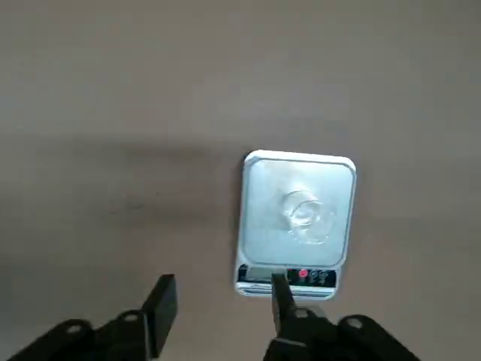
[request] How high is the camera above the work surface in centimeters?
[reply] 39.0 cm
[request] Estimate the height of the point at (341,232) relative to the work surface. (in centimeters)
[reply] 3.3 cm
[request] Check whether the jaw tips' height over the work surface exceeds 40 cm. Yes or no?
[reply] no
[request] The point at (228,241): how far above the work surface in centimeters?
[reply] 0.0 cm
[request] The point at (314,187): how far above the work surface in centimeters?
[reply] 3.3 cm
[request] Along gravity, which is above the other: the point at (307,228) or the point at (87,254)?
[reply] the point at (307,228)
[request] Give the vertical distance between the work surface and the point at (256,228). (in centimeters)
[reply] 3.0 cm
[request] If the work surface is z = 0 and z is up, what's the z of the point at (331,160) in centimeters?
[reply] 3.1 cm
